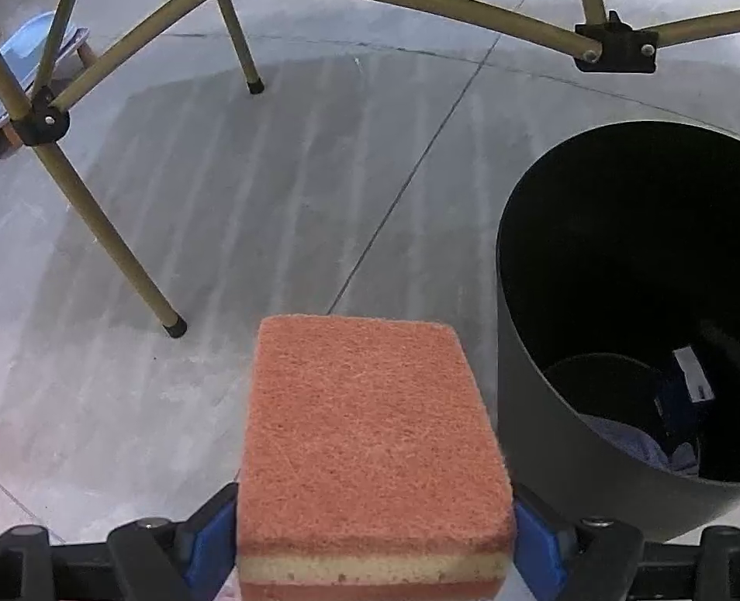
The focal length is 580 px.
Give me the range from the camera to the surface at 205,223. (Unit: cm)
71 cm
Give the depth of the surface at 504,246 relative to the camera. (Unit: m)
0.28 m
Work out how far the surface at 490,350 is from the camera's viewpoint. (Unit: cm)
55 cm
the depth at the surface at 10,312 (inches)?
27 in
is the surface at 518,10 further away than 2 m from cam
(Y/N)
N
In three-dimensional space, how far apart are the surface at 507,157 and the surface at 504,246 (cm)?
44 cm
